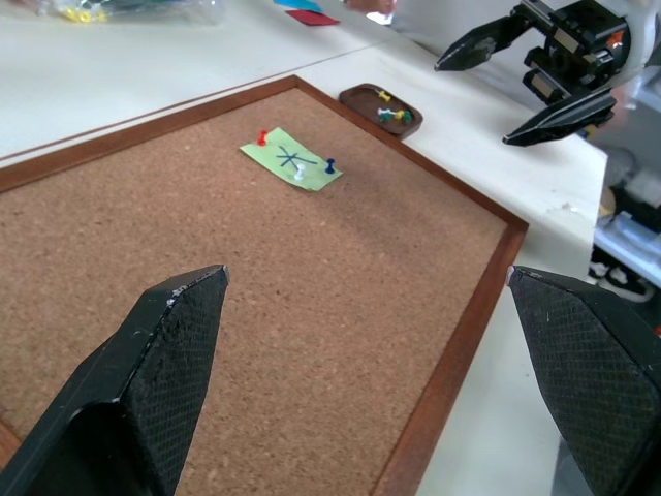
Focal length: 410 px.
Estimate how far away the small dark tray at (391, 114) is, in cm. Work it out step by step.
Physical span ≈ 9.1 cm
Endpoints: (350, 89), (416, 130)
Span in pixels = sqrt((416 - 350)^2 + (130 - 89)^2) = 78 px
Distance from the camera = focal length * physical span / span in pixels = 410 * 9.1 / 78 = 47.8 cm
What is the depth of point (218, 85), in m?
0.39
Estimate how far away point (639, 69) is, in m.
0.30
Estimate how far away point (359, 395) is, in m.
0.22
